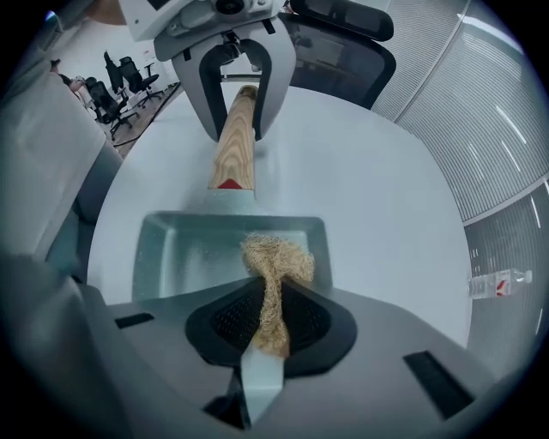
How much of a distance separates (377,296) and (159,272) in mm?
231

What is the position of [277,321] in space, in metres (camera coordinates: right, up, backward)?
(0.001, -0.085, -0.089)

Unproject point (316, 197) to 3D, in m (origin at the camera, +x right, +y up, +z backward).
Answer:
(0.048, 0.024, -0.151)

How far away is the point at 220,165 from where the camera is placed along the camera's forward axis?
9.6 centimetres

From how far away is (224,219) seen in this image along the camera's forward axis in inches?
3.92

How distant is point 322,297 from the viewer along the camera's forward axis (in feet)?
0.217

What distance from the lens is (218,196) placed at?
9.6cm

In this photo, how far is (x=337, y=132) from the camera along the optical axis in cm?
21.2

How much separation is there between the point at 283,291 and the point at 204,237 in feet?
0.282

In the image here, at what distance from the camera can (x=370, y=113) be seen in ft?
0.987

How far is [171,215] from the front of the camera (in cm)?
9.3

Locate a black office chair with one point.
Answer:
(343, 35)

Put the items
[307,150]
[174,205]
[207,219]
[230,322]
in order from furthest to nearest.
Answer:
[307,150] > [174,205] > [207,219] > [230,322]

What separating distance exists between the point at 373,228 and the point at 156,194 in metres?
0.280

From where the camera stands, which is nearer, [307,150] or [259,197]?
[259,197]

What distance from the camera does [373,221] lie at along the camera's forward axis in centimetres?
14.8

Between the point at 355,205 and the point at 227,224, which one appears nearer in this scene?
the point at 227,224

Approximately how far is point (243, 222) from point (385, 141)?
0.378m
